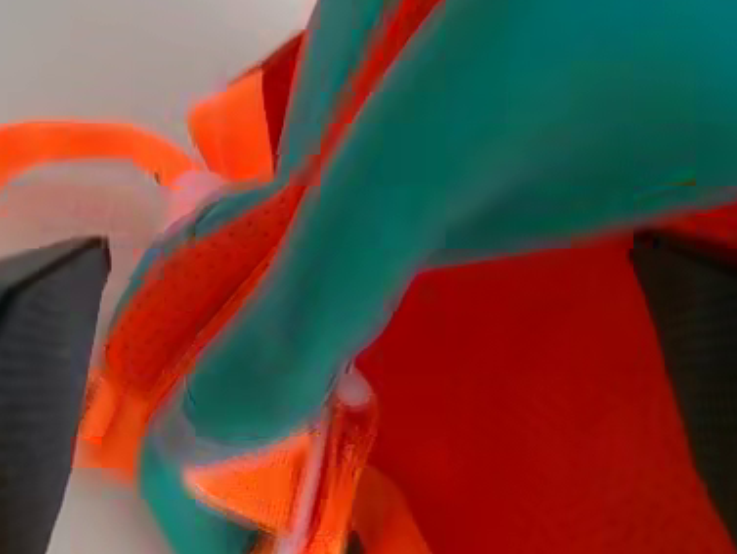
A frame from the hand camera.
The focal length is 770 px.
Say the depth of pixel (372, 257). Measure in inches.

3.3 in

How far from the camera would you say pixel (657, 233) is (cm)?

8.9 cm

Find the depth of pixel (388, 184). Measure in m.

0.081 m

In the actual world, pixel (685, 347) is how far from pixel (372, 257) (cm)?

3.7 cm

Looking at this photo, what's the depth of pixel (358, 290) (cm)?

8.6 cm

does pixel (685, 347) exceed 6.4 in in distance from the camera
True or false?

false

